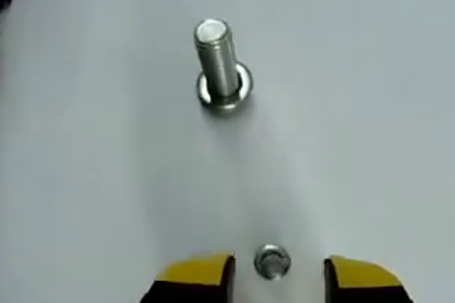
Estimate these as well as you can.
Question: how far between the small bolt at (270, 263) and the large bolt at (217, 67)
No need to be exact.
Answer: The distance separating the small bolt at (270, 263) and the large bolt at (217, 67) is roughly 4 inches.

